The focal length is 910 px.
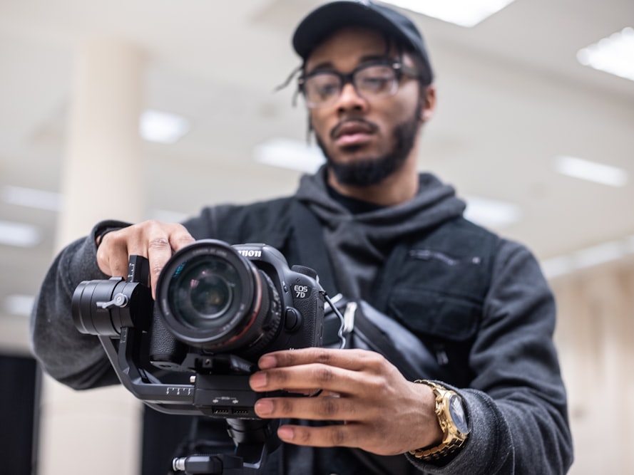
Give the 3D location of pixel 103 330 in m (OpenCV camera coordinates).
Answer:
(-0.26, 0.11, 1.09)

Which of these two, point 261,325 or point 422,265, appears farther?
point 422,265

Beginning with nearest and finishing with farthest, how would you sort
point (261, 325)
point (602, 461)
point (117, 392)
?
point (261, 325)
point (117, 392)
point (602, 461)

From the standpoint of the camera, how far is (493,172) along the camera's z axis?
24.0 ft

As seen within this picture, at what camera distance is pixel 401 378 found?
1.02 metres

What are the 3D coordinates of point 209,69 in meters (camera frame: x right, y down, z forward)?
(-0.65, -1.02, 5.51)

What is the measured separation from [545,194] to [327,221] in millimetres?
6448

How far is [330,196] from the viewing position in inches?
67.6

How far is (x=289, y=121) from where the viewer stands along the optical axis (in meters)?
6.51

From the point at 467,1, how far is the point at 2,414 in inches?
367

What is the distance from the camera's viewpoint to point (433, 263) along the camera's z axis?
1.56 m

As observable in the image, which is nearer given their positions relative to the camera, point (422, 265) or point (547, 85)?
point (422, 265)

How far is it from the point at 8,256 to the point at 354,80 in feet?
28.3

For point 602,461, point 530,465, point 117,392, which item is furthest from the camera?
point 602,461

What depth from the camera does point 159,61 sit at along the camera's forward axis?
5.41 m

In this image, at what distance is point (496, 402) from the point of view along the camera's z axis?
48.7 inches

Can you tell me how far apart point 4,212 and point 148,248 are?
7.58 metres

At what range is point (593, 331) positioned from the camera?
1004cm

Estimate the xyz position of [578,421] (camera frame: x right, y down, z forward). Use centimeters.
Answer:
(282, 198, 984)

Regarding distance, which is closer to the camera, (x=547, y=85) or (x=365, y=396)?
(x=365, y=396)

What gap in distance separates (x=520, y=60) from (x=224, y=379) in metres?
5.03

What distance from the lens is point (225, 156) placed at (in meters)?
7.15

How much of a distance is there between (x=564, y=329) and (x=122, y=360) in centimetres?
965
